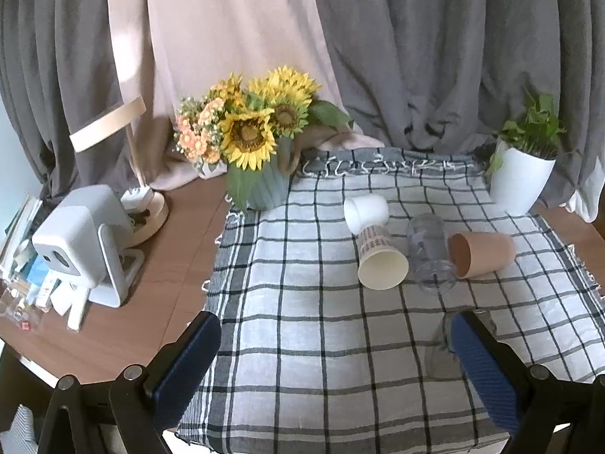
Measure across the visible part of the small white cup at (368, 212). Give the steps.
Physical size ≈ 7.9 cm
Opposite edges: (345, 217), (388, 209)
Size in the image = √((388 - 345)² + (217 - 209)²) = 44 px
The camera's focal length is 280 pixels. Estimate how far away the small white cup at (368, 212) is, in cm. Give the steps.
Distance from the camera = focal length · physical size / size in the image = 280 · 7.9 / 44 = 50.3 cm
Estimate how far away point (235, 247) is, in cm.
48.6
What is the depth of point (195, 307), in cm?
39.6
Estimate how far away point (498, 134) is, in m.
0.454
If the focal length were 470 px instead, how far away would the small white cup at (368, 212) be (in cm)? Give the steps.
Distance from the camera = focal length · physical size / size in the image = 470 · 7.9 / 44 = 84.4 cm
